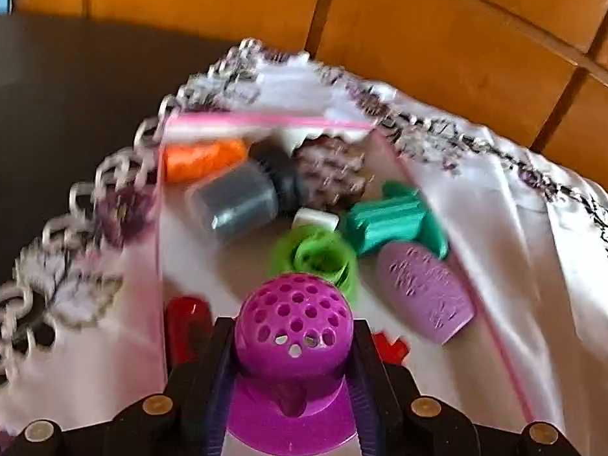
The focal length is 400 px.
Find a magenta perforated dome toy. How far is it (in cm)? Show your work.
Pixel: (293, 329)
Endpoints: (239, 364), (345, 364)
Apparent size = 345 - 239 = 106 px
True size ≈ 2.7 cm
Depth = focal length * true size / apparent size = 400 * 2.7 / 106 = 10.2 cm
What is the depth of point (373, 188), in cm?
32.5
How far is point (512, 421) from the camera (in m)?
0.186
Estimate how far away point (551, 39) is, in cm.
41.6
